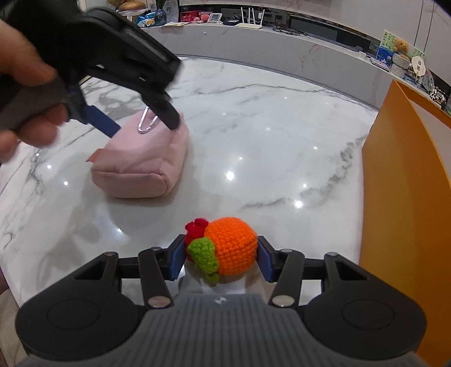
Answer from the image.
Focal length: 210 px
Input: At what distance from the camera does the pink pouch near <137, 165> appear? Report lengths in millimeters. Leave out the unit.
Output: 165
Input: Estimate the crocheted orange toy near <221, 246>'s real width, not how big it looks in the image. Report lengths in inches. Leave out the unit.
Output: 1.6
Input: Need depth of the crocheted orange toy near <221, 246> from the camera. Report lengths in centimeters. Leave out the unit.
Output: 11.8
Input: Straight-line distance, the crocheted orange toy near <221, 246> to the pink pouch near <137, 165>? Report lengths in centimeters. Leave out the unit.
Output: 10.0
